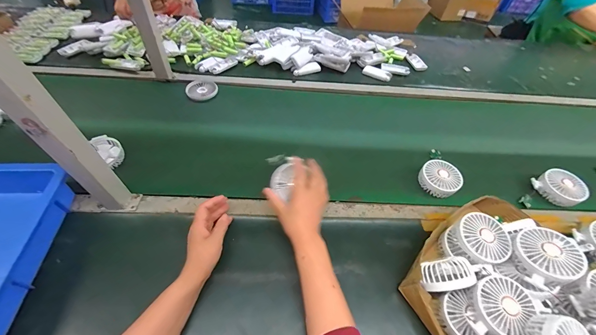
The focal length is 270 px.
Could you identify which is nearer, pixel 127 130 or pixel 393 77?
pixel 127 130

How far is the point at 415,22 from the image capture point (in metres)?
1.29

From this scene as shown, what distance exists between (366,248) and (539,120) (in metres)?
0.73

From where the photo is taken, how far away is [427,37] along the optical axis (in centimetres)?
106.7

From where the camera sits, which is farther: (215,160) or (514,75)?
(514,75)

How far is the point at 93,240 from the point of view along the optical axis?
1.653ft

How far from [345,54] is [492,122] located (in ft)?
1.62

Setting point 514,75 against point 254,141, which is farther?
point 514,75

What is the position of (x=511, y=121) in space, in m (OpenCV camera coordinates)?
(0.646, -0.138, 0.810)

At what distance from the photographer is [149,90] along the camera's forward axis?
30.21 inches

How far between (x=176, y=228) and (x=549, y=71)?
1314mm

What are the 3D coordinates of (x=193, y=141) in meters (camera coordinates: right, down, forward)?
(-0.258, -0.065, 0.661)

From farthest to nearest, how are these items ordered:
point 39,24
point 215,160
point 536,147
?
point 39,24, point 536,147, point 215,160

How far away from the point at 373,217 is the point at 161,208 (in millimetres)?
437

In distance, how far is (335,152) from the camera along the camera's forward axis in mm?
722

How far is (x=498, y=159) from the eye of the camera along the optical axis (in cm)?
70.0

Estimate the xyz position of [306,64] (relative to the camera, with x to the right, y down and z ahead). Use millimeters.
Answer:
(28, -331, 861)

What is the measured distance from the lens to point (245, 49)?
88.4 centimetres

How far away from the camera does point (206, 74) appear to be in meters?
0.81

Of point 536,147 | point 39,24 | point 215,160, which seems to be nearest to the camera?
point 215,160

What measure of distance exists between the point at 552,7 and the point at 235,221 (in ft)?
5.70

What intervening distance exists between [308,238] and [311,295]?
0.09 m

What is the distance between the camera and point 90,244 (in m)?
0.50
